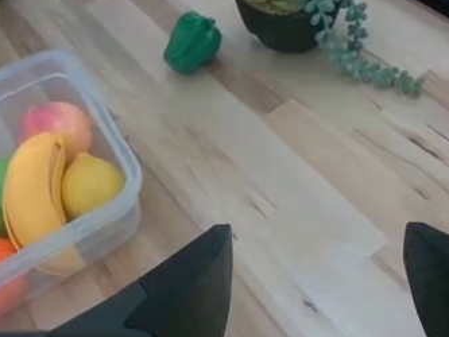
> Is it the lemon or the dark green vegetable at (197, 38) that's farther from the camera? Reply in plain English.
The dark green vegetable is farther.
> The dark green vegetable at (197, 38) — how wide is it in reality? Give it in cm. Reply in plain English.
Something like 4.3 centimetres.
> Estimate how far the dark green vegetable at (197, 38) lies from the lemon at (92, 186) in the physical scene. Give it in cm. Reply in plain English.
16.6 centimetres
